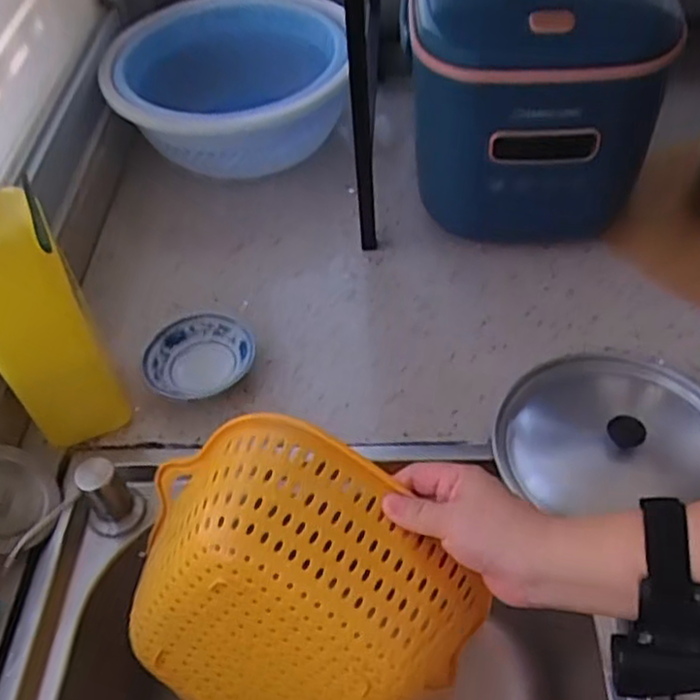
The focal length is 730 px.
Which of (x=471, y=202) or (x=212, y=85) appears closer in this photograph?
(x=471, y=202)

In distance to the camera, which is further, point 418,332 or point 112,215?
point 112,215

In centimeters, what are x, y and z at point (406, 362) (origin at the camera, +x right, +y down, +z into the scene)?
(5.1, 1.2, 64.9)

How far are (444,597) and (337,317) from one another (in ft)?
1.06

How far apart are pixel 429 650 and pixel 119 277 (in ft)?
1.58

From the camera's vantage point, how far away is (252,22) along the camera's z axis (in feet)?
2.98

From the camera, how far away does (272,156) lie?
798mm

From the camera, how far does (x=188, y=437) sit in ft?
2.00

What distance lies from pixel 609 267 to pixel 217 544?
48.1cm

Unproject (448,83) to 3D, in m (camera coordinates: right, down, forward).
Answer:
(0.081, -0.217, 0.613)

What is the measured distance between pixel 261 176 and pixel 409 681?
1.873 feet

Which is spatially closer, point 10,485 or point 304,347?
point 10,485

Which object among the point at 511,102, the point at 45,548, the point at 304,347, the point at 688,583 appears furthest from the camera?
the point at 304,347

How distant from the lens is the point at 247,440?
0.47 meters

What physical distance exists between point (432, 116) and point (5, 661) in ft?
1.77

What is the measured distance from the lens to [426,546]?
44.7 cm

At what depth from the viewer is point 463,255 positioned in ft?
2.49

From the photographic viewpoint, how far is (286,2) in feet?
2.93

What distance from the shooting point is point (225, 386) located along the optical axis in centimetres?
63.2

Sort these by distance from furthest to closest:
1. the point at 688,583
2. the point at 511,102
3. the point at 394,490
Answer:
the point at 511,102 > the point at 394,490 > the point at 688,583

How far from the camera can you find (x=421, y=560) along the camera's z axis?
1.454 feet

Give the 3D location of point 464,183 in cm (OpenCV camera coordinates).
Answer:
(10.6, -15.2, 68.1)

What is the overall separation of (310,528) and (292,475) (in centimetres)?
3.5
